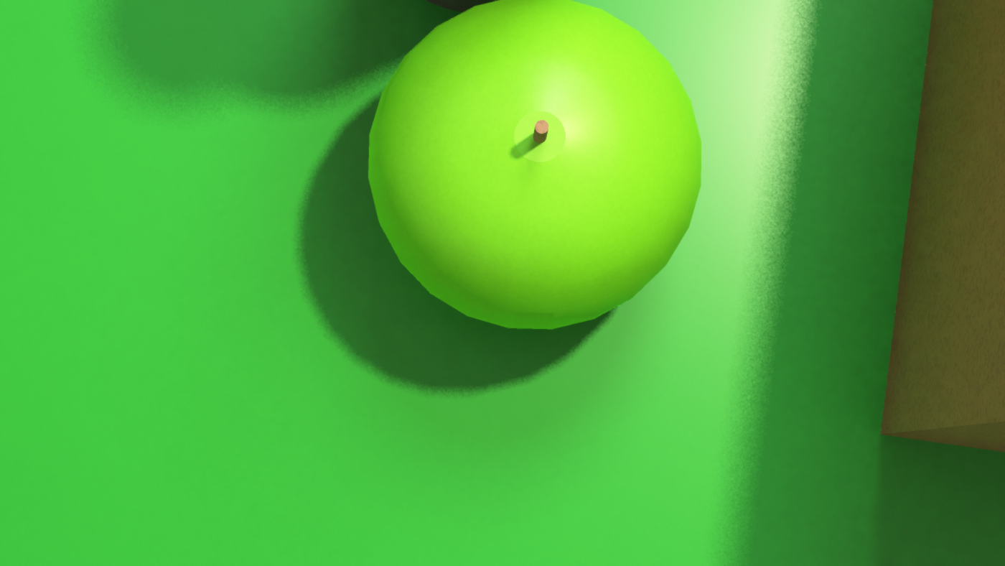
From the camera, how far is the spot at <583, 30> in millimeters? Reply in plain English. In this image, the depth of the spot at <583, 30> is roughly 369 mm.
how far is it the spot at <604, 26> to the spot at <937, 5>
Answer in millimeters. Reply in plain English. The distance of the spot at <604, 26> from the spot at <937, 5> is about 89 mm.
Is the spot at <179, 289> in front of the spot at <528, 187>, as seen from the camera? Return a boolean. False
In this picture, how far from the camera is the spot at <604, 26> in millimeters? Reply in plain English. Looking through the camera, the spot at <604, 26> is about 373 mm away.
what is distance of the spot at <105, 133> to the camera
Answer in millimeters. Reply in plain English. The spot at <105, 133> sits 420 mm from the camera.
